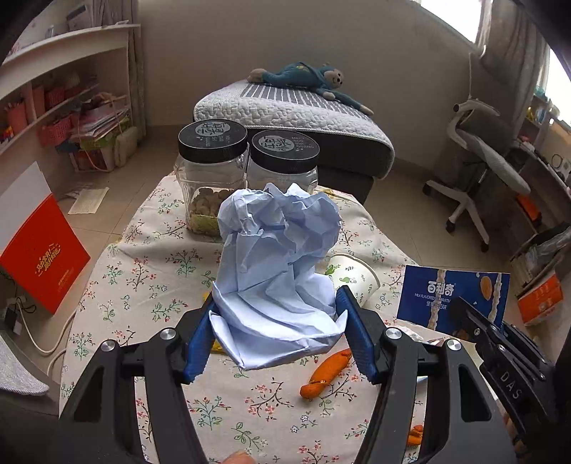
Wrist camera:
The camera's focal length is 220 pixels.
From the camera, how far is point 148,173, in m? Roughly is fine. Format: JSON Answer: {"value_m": 0.85}
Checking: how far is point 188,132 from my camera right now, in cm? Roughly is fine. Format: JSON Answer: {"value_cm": 25}
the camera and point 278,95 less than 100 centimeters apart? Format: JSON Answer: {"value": true}
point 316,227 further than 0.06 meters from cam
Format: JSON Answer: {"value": true}
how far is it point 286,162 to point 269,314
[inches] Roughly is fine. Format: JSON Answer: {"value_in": 8}
